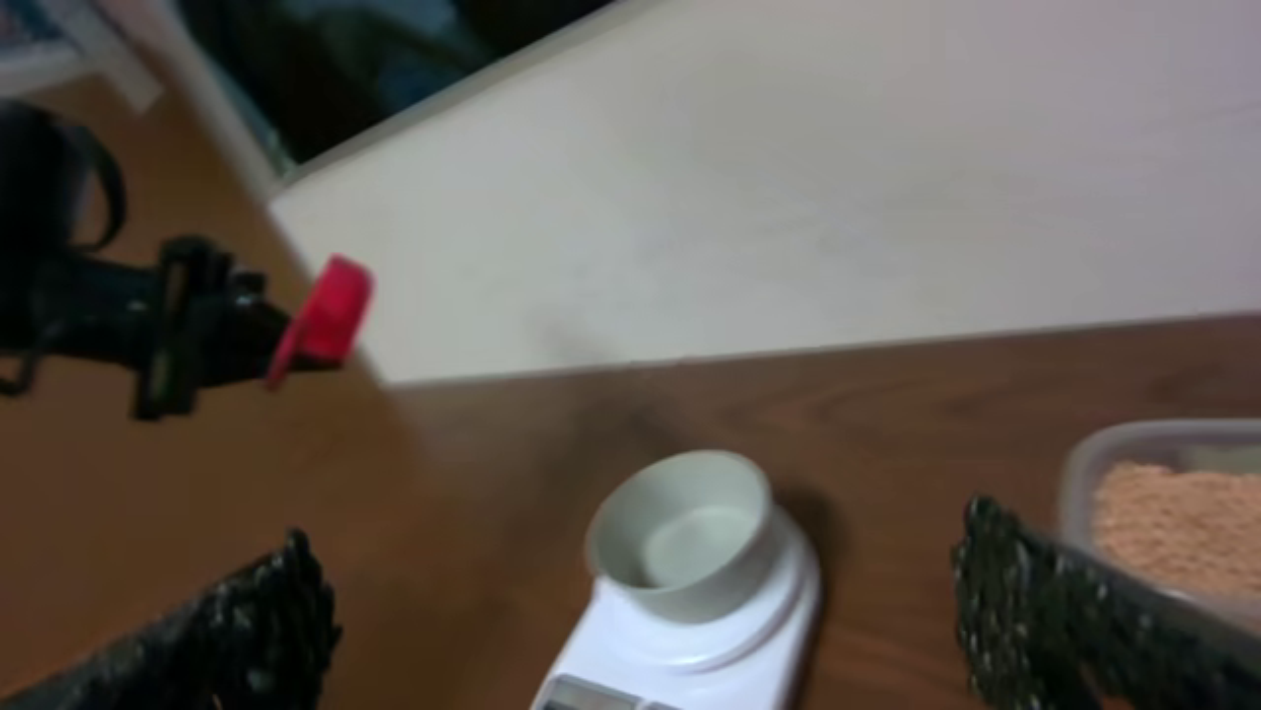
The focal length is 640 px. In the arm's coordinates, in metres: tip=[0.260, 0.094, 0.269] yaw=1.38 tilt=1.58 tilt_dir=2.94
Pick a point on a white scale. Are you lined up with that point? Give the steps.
White scale: pixel (641, 661)
Going straight down, the gripper lands: below the picture
Offset right in the picture ≈ -0.091 m
Offset up in the picture ≈ 0.208 m
Picture right, in the arm's axes = (cos(yaw), sin(yaw)) = (cos(1.38), sin(1.38)) = (0.190, 0.982)
Picture up, in the arm's axes = (-sin(yaw), cos(yaw)) = (-0.982, 0.190)
Move = offset right × picture right + offset up × picture up = -0.091 × (0.190, 0.982) + 0.208 × (-0.982, 0.190) = (-0.222, -0.050) m
New position = tip + move = (0.260, 0.094) + (-0.222, -0.050) = (0.038, 0.044) m
Distance to move = √((-0.222)² + (-0.050)²) = 0.228 m
Lined up (within 0.02 m)? 0.228 ≥ 0.02, so no
